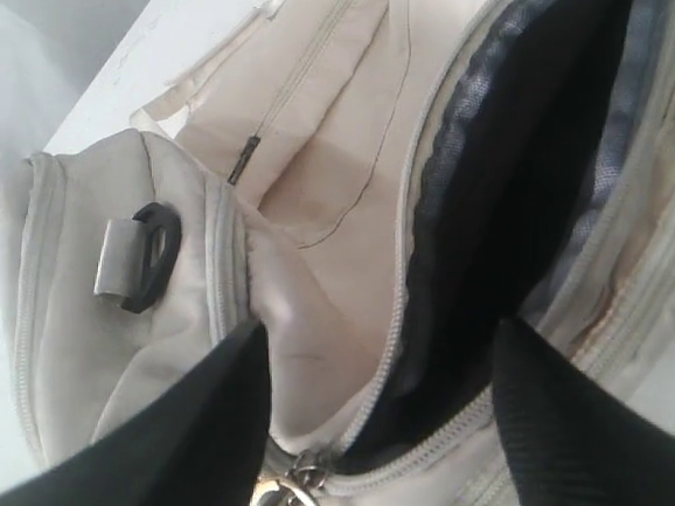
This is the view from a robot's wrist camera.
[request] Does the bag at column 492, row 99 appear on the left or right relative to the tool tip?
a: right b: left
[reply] a: right
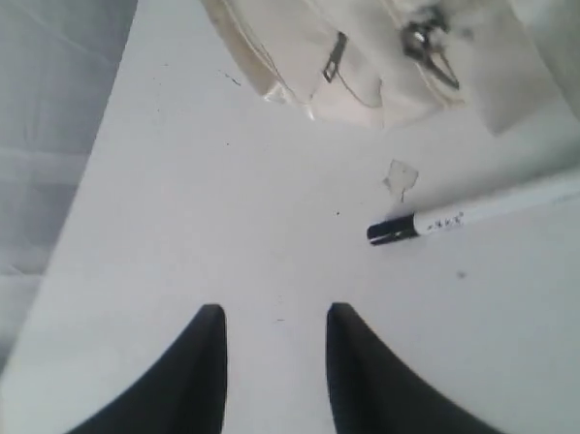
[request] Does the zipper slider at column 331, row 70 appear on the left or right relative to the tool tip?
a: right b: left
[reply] a: right
